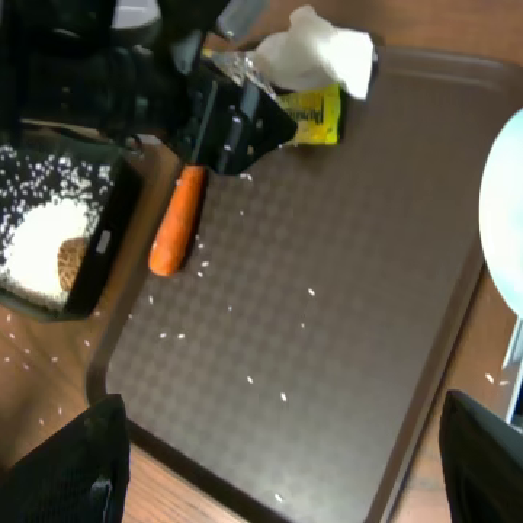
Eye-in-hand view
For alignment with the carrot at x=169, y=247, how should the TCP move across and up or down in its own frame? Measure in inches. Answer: Move the gripper 4.4 in left and 3.9 in down.
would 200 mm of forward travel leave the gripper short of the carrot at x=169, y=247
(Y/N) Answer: Y
